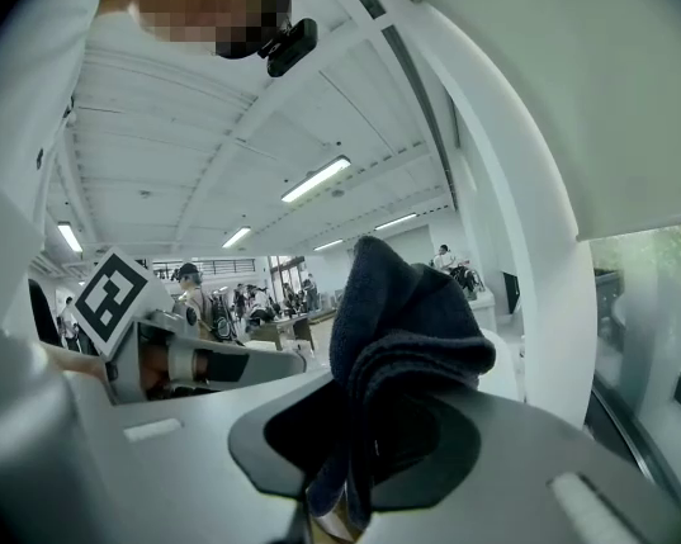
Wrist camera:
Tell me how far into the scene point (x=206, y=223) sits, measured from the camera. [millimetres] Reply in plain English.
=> The distance from the camera to point (x=206, y=223) is 3450 mm.
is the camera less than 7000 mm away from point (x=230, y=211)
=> Yes
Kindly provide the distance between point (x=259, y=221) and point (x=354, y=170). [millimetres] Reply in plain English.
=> The straight-line distance between point (x=259, y=221) and point (x=354, y=170) is 2328 mm.
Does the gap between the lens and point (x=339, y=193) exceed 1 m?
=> Yes
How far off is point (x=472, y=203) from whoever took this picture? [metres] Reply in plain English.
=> Point (x=472, y=203) sits 1.866 m from the camera.
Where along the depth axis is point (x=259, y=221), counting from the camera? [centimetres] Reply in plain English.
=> The estimated depth of point (x=259, y=221) from the camera is 397.8 cm.
